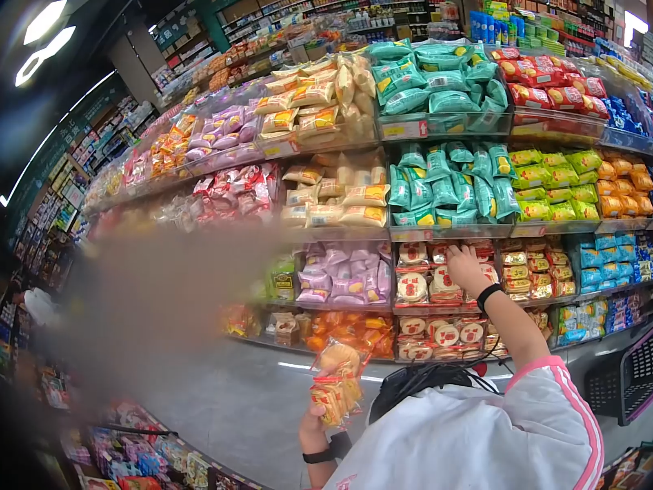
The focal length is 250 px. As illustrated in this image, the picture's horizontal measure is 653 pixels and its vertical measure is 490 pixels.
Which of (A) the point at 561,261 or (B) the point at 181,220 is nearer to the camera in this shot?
(A) the point at 561,261

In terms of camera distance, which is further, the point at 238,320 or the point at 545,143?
the point at 238,320

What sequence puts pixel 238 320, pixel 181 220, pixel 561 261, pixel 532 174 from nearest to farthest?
pixel 532 174 < pixel 561 261 < pixel 181 220 < pixel 238 320

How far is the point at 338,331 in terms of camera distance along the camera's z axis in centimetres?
79.3

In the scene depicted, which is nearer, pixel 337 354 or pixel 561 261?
pixel 337 354

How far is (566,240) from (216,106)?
130.1 cm

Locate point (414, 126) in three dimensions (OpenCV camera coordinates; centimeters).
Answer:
(17.7, -24.4, 45.4)

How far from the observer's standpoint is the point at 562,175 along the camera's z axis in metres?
0.379

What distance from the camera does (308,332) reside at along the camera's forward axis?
904 millimetres

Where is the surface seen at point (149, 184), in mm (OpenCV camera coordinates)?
(-699, -223, 789)

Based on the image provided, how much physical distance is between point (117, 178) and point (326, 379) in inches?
51.16

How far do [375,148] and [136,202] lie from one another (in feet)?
4.106

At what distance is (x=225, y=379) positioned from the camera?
65.12 inches

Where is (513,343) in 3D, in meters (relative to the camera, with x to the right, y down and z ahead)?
(0.305, 0.171, 0.310)

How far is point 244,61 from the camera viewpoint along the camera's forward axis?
191.3 centimetres

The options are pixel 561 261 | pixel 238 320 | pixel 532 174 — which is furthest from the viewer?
pixel 238 320

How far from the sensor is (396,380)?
43.5cm

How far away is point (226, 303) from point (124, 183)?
736mm

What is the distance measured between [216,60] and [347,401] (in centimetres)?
302.3

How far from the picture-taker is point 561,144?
0.395 meters

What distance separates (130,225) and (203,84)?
217.6cm

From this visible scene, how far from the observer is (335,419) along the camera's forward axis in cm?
34.2

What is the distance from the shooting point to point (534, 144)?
1.456ft
